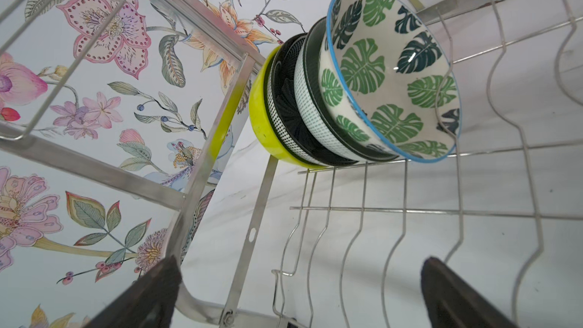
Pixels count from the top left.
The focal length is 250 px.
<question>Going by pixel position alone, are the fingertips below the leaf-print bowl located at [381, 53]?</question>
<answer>Yes</answer>
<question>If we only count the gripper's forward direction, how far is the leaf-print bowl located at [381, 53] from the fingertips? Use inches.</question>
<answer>Around 6.2 inches</answer>
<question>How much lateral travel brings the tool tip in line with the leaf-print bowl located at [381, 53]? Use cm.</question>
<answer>7.6 centimetres to the right</answer>
